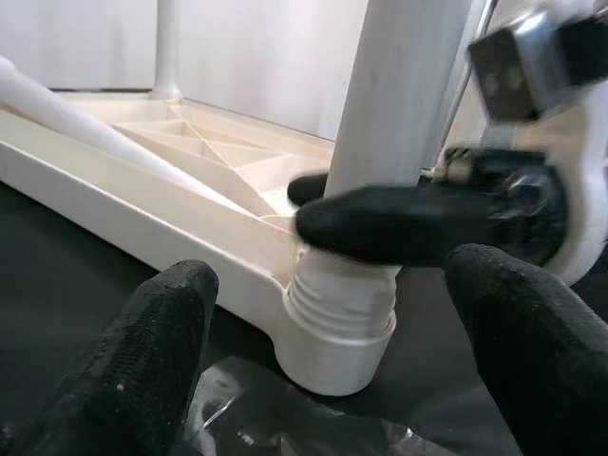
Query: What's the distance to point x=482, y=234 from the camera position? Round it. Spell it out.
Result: Thirteen centimetres.
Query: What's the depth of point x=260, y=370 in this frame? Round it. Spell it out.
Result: Twenty centimetres.
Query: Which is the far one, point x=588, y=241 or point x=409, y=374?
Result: Point x=409, y=374.
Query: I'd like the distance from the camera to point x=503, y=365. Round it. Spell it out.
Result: Seven centimetres.
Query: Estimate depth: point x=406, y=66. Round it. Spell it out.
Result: Thirteen centimetres.
